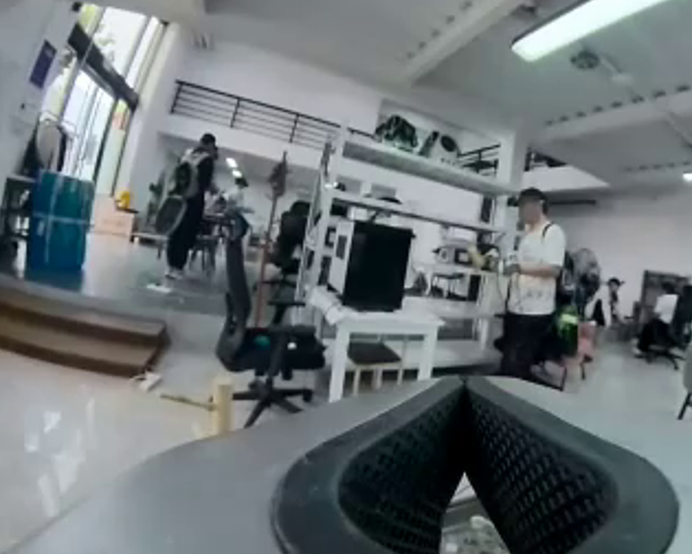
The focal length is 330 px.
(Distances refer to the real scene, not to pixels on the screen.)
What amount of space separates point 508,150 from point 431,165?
1.290 meters

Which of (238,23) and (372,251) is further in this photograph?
(238,23)

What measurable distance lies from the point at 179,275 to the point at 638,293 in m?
6.187

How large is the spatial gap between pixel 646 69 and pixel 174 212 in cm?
470.1

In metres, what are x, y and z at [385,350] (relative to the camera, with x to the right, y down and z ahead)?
(0.245, 0.486, 2.197)

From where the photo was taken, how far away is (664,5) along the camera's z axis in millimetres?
909

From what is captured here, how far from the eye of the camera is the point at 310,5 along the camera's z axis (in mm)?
2101

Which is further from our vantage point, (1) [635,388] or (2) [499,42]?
(1) [635,388]

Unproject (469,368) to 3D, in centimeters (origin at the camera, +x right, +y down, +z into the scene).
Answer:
(113.4, 91.4, 304.6)

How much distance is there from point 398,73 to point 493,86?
942 millimetres

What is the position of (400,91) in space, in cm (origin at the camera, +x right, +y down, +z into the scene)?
(45.5, -178.9, 287.0)

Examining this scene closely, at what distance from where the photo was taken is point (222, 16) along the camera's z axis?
2269 mm

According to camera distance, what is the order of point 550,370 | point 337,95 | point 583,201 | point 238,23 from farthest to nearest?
point 337,95
point 583,201
point 550,370
point 238,23

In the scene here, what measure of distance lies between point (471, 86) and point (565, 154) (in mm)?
1694

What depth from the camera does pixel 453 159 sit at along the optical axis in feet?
8.929

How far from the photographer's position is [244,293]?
1.917m

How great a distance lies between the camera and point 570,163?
3429 mm

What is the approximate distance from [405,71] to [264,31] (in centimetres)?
129.2

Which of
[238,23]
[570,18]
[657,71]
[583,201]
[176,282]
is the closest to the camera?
[570,18]

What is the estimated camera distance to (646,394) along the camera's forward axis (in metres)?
2.296

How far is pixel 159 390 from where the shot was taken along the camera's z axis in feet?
6.493

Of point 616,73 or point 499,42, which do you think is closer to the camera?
point 616,73

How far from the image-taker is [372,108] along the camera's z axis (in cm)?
738.6
